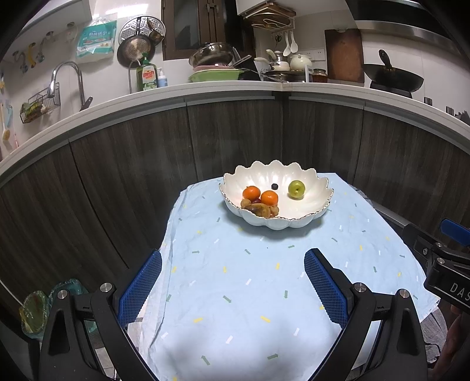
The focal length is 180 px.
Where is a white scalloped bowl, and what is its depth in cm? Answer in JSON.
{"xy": [305, 218], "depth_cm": 32.6}
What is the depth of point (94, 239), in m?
0.506
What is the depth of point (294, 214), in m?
0.423
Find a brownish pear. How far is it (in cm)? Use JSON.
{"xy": [258, 209], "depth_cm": 35.5}
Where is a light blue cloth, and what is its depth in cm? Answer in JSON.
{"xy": [250, 293], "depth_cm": 26.4}
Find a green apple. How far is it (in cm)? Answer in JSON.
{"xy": [296, 190], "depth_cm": 45.6}
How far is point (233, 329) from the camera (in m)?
0.210
